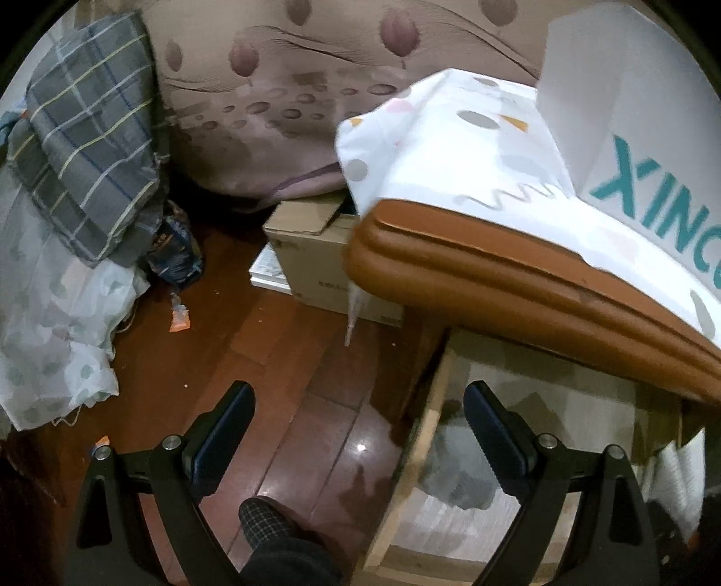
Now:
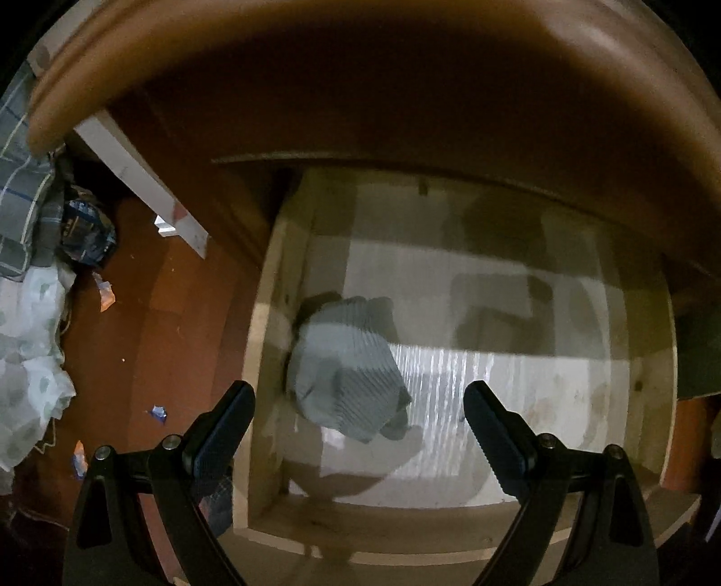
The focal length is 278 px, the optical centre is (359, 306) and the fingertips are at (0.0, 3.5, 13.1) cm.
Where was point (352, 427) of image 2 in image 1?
[457, 497]
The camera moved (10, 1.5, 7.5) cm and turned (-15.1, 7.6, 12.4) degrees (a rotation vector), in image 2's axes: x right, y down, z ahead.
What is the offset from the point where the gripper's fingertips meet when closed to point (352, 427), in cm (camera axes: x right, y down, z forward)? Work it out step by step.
In image 1: (457, 497)
Lens distortion: too large to triangulate
Depth by eye: about 16.2 cm
Right of the camera: about -0.5 cm
Down from the camera: about 7.6 cm
From the fingertips = (right, down, depth) - fingertips = (-0.5, 7.6, 16.2) - (0.0, 3.5, 13.1) = (-0.5, 4.1, 3.1) cm
Would the fingertips close on that exact spot? no
